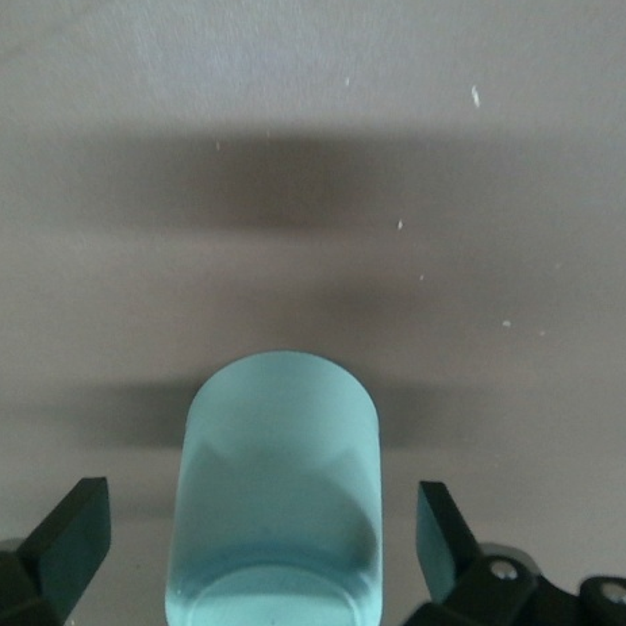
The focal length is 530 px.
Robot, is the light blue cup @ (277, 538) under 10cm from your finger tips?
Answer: yes
